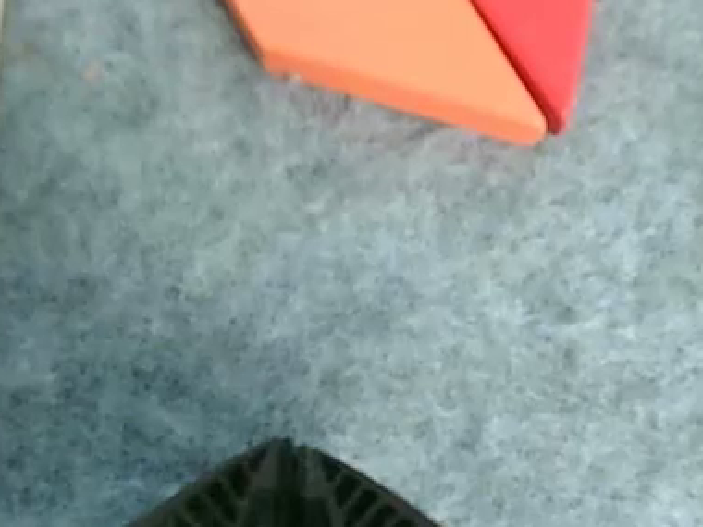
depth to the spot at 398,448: 13cm
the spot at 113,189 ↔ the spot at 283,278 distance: 3cm
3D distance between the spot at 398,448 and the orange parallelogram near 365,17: 7cm
